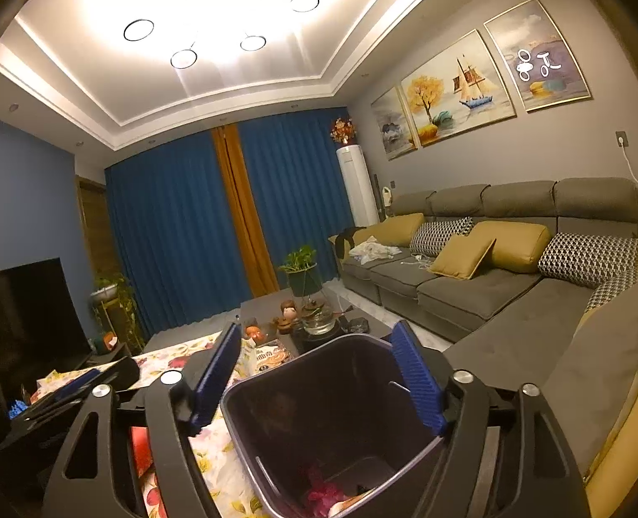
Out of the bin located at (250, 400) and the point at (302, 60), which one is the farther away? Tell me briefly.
The point at (302, 60) lies farther out.
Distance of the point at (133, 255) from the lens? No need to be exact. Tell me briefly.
Close to 2.6 m.
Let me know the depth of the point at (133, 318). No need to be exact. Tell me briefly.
Estimated at 1.8 m.
